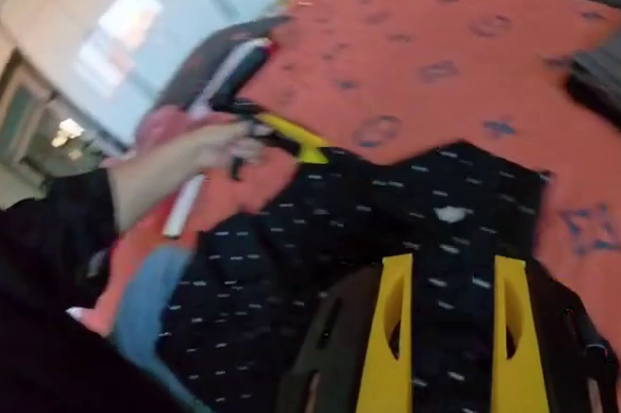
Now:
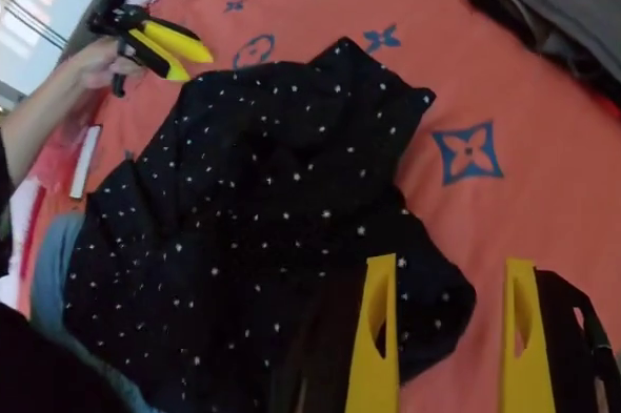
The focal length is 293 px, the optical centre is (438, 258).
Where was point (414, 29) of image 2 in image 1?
[526, 120]
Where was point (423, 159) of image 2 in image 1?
[554, 234]
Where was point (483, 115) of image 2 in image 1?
[599, 196]
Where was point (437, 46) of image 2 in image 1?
[551, 136]
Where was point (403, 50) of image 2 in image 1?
[522, 139]
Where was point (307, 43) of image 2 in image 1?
[431, 130]
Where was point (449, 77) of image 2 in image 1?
[565, 163]
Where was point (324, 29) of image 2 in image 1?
[444, 118]
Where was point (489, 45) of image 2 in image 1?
[595, 135]
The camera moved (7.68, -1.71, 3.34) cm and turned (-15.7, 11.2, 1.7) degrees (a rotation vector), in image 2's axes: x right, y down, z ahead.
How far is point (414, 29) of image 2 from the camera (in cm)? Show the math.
Same point in image 1: (526, 120)
Lens distortion: too large to triangulate
Depth by eye ≈ 28.5 cm
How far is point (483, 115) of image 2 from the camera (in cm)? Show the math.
Same point in image 1: (599, 196)
Lens distortion: too large to triangulate
Depth by eye ≈ 26.4 cm
